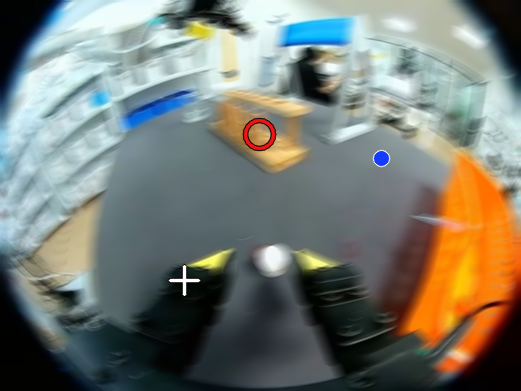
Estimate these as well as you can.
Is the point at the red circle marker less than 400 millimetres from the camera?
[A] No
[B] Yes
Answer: B
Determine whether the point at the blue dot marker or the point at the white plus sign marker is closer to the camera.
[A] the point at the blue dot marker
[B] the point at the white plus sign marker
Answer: B
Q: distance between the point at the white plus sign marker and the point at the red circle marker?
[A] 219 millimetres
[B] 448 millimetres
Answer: A
